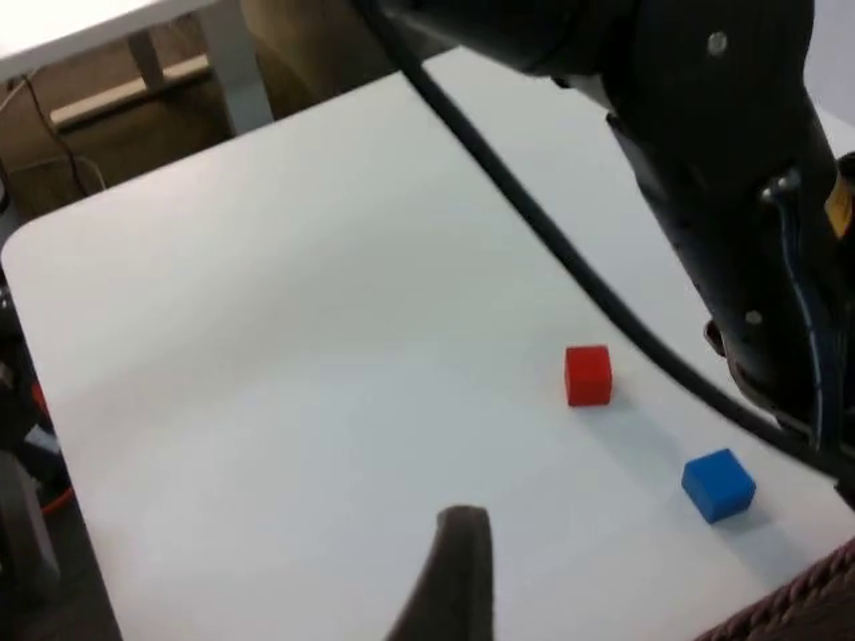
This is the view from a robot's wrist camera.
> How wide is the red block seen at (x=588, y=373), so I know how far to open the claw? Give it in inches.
Around 1.2 inches, I'd say.
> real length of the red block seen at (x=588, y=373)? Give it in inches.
Probably 1.6 inches.
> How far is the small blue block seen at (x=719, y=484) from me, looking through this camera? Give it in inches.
The camera is 19.1 inches from the small blue block seen at (x=719, y=484).
